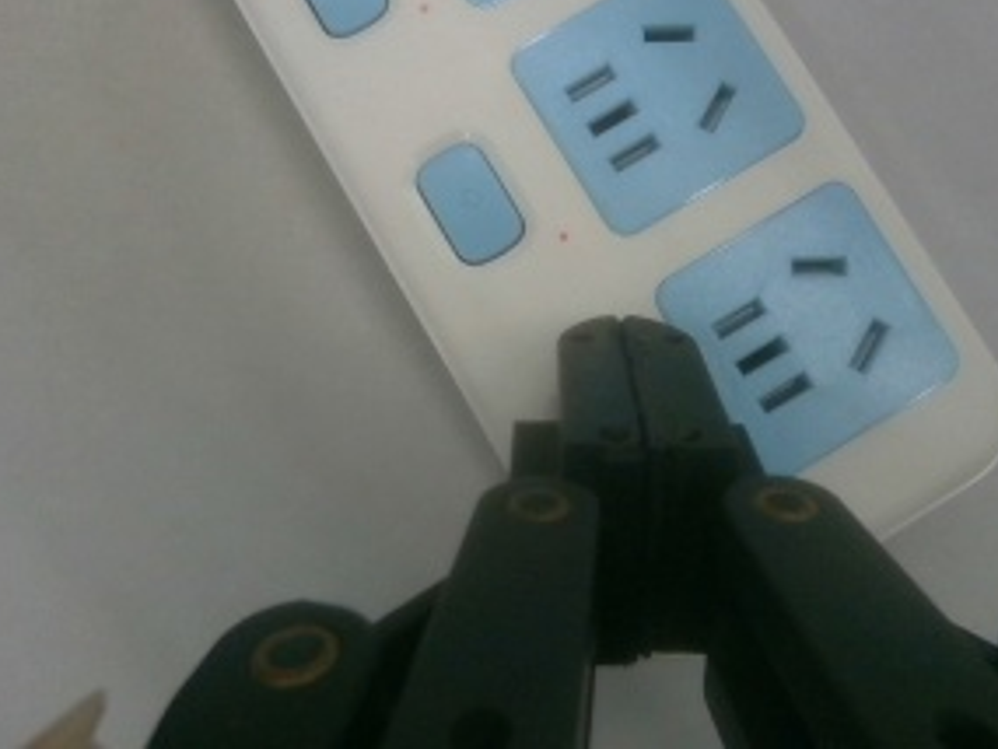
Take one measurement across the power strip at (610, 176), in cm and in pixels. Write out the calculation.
True size ≈ 6.9 cm
Opposite edges: (412, 301), (798, 60)
Size in the image = sqrt((798 - 412)^2 + (301 - 60)^2) = 455 px
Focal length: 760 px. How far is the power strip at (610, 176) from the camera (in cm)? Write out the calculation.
Distance from the camera = focal length * true size / size in the image = 760 * 6.9 / 455 = 11.5 cm
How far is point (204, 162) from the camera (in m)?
0.145
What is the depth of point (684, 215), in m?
0.113
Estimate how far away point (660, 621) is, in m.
0.081
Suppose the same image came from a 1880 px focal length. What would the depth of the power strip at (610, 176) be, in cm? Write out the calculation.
Distance from the camera = focal length * true size / size in the image = 1880 * 6.9 / 455 = 28.5 cm
